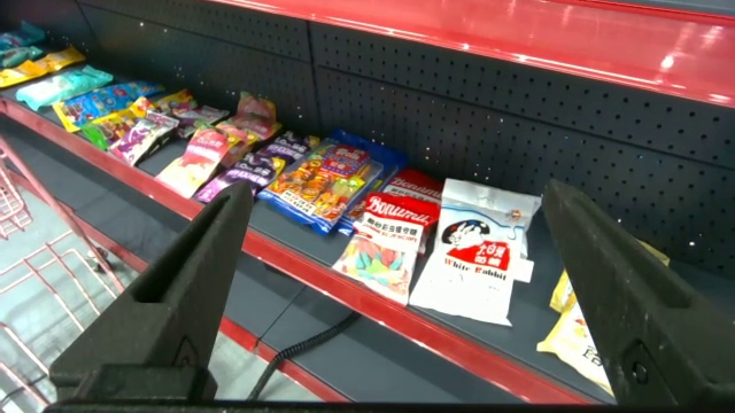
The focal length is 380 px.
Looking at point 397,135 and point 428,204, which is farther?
point 397,135

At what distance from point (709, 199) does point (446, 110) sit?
40.0 centimetres

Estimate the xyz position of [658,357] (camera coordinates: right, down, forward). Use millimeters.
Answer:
(56, 29, 74)

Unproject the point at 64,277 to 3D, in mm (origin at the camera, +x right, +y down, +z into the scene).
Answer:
(-982, 214, 1207)

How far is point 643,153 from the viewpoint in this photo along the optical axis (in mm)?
542

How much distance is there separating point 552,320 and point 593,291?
1.598ft

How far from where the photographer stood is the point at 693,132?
0.497 metres

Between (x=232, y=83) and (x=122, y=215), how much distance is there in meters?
0.675

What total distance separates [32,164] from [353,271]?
5.046ft

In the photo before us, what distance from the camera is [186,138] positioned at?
0.863 metres

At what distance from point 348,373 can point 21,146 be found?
162.4 centimetres

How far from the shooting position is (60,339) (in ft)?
3.521

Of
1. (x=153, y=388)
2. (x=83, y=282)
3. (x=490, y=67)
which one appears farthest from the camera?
(x=83, y=282)

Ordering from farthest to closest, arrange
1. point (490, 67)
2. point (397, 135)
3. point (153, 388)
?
point (397, 135), point (490, 67), point (153, 388)

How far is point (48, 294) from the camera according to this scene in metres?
1.166

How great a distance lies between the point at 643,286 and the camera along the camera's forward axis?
84 millimetres

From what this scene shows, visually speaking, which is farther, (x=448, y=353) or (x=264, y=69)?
(x=264, y=69)

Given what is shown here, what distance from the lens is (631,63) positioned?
215mm

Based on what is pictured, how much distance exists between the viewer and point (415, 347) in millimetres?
918

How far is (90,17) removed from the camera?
1.037 metres

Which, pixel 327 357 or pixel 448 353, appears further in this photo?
pixel 327 357

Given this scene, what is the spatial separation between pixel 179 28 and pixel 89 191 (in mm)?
781

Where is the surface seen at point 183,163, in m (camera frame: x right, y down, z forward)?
(-0.378, -0.095, 0.762)
